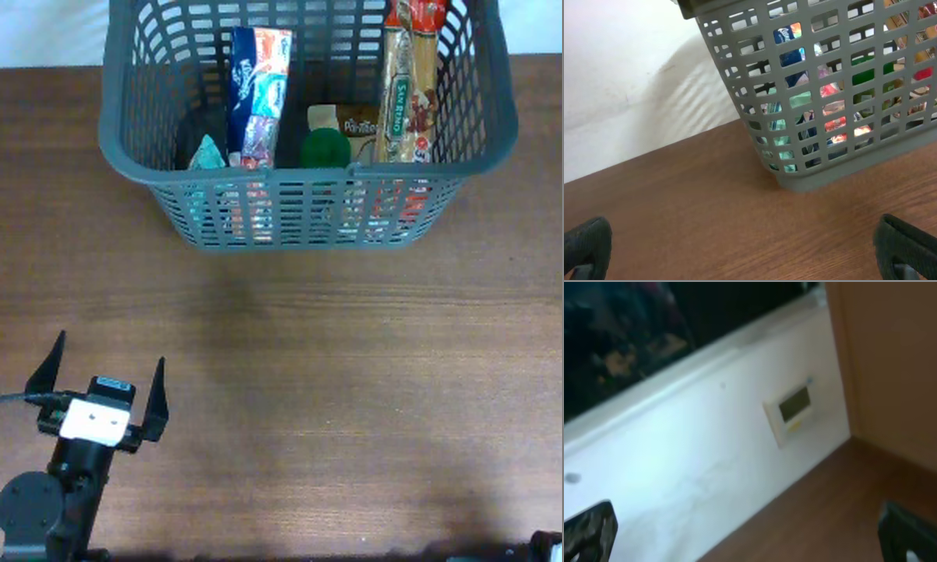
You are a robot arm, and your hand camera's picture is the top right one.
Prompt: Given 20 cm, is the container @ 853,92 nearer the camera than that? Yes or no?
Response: No

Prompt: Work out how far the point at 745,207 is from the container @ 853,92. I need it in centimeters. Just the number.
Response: 20.9

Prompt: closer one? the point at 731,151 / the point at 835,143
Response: point at 835,143

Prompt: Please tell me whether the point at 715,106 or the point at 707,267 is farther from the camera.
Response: point at 715,106

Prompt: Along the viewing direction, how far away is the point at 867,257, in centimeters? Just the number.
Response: 8.4

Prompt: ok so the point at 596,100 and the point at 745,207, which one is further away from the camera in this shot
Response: point at 596,100

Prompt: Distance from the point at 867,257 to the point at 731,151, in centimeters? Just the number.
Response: 43.0

